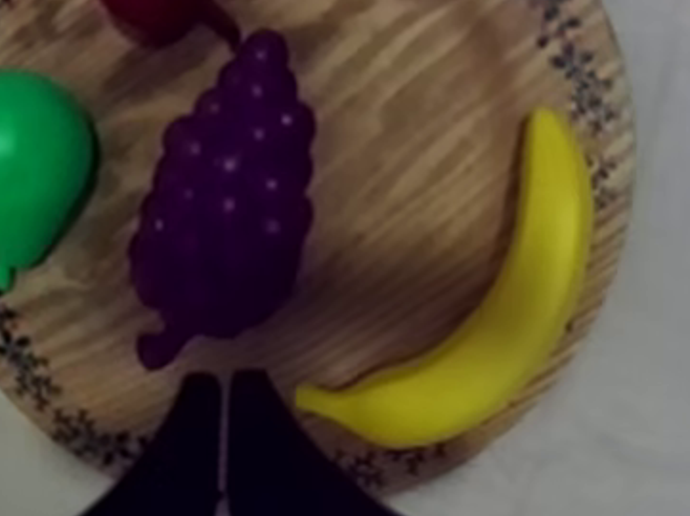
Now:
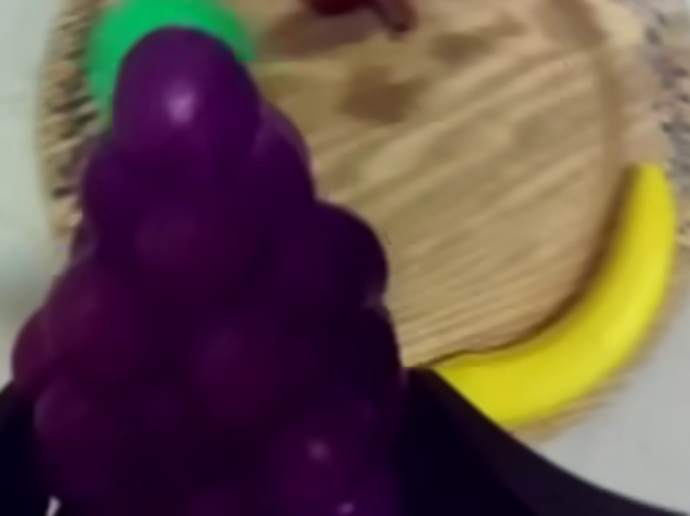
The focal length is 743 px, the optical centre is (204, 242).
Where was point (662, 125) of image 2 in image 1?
[553, 61]
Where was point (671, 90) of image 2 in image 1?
[556, 19]
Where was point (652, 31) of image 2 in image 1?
out of view
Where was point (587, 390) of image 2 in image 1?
[519, 381]
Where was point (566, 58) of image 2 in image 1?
[427, 17]
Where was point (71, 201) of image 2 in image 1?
out of view
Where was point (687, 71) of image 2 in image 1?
out of view
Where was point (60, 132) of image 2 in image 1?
out of view
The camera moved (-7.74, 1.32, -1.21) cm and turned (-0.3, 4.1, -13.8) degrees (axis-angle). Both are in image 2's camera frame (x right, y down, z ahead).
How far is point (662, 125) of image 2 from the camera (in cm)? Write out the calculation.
In image 1: (553, 61)
Lens distortion: too large to triangulate
Depth ≈ 29.6 cm
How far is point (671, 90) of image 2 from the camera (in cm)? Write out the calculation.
In image 1: (556, 19)
Lens distortion: too large to triangulate
Depth ≈ 29.2 cm
